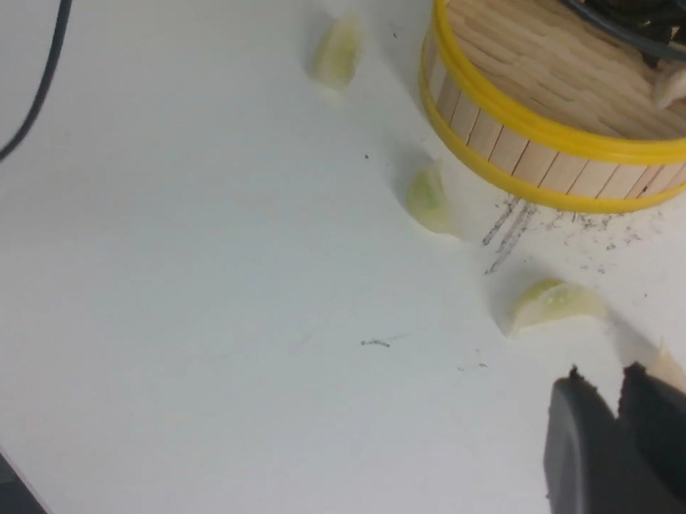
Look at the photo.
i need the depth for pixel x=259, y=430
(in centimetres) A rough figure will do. 35
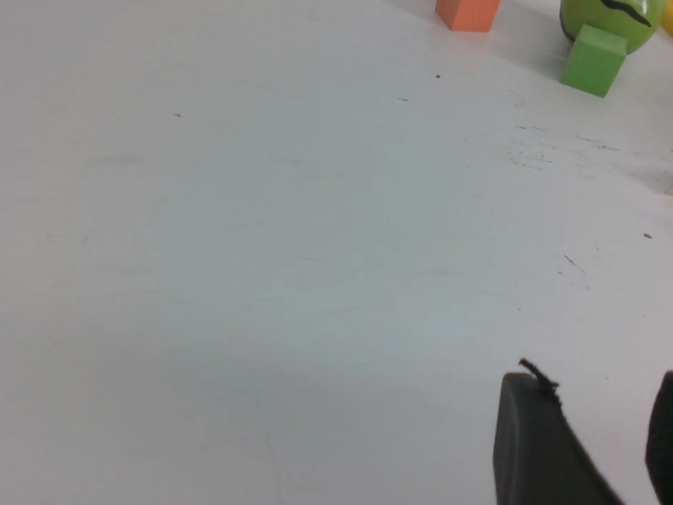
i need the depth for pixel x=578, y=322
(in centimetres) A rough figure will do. 30
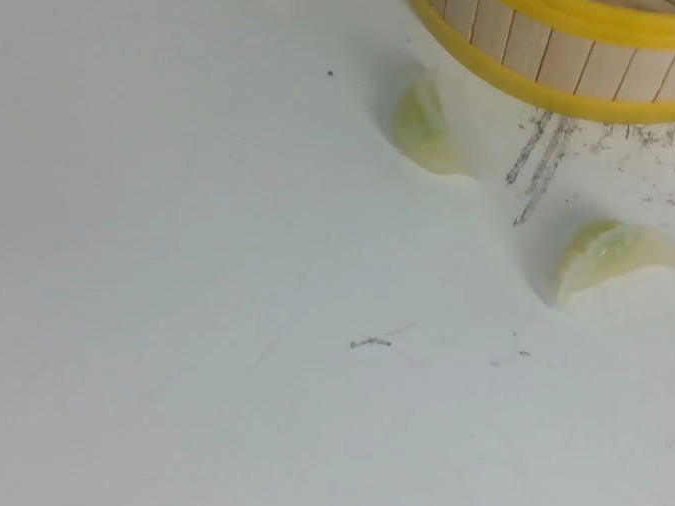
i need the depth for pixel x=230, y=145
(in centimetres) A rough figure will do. 42
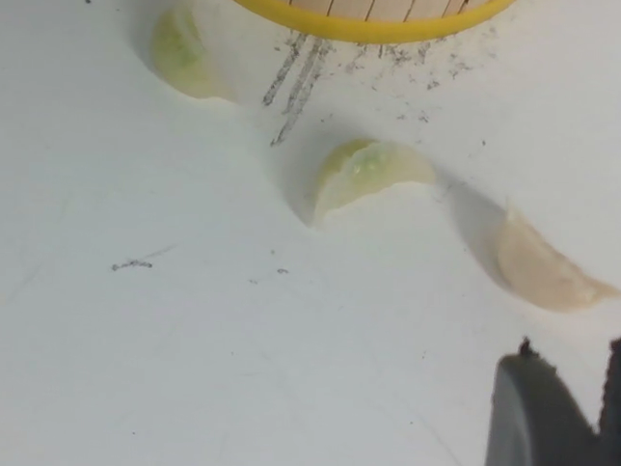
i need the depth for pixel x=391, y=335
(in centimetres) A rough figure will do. 37
